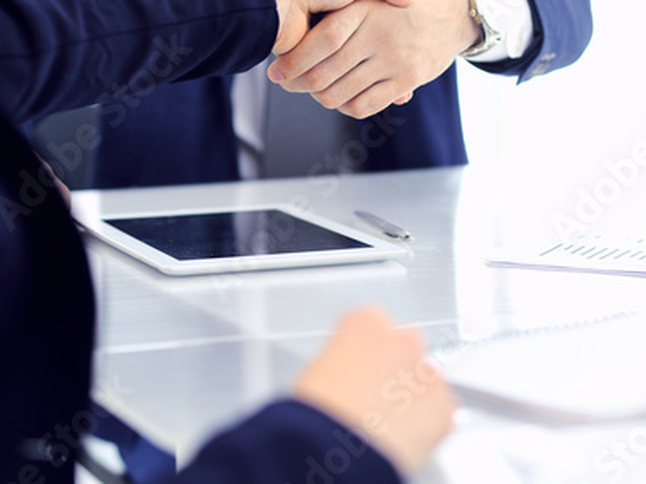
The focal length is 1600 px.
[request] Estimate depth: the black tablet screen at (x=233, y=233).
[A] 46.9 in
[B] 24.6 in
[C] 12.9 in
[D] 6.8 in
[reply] [A]
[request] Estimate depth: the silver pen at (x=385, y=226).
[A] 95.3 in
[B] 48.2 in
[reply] [B]
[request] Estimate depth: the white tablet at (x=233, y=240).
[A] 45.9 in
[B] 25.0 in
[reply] [A]
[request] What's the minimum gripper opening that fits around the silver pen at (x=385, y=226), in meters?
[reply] 0.009 m
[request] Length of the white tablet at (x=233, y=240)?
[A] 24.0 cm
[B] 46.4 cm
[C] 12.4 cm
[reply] [A]
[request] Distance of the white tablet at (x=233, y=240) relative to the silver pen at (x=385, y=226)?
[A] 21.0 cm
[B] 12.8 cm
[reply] [B]
